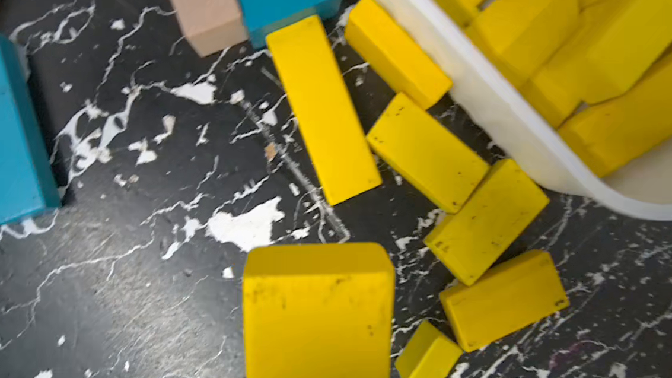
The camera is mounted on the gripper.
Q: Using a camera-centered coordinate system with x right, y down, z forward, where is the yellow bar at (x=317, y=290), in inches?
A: (0.0, 0.7, 2.7)
